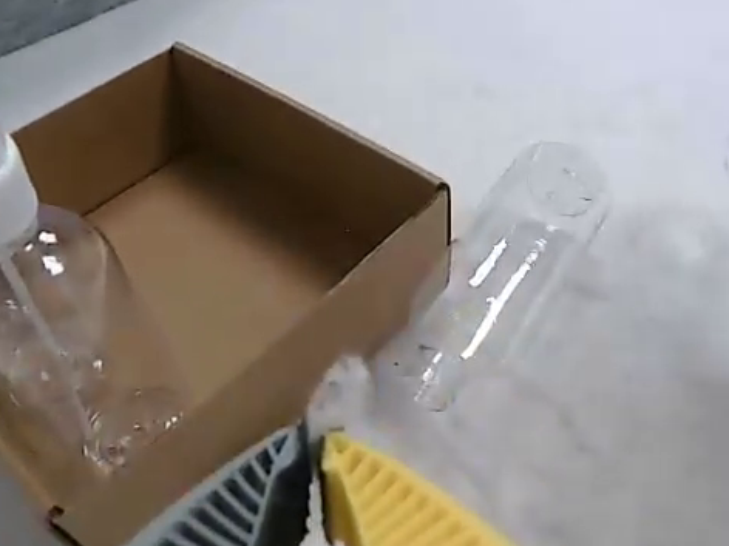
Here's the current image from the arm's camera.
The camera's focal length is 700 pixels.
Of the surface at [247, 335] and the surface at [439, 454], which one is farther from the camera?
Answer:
The surface at [247, 335]
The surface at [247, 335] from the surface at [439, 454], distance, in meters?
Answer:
0.098 metres
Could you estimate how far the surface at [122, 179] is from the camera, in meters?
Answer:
0.360 metres
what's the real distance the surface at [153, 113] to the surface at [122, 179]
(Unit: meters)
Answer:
0.037 metres
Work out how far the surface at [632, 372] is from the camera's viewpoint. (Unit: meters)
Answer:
0.252 metres
